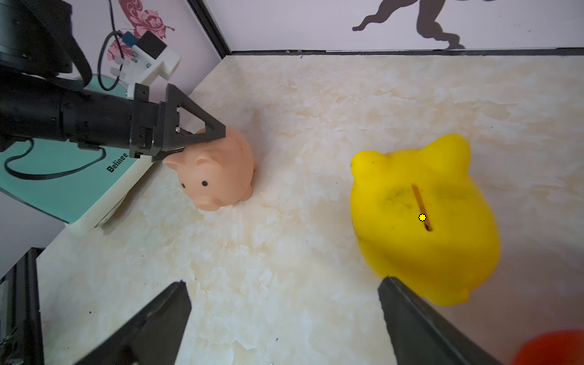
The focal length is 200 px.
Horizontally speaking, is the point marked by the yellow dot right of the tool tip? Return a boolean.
True
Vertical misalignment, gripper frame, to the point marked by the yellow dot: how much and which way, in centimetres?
For the arm to point straight at the point marked by the yellow dot, its up/down shift in the gripper's own frame is 0.3 cm up.
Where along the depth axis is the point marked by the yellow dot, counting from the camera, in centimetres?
Seen from the camera, the point marked by the yellow dot lies at a depth of 13.6 cm.
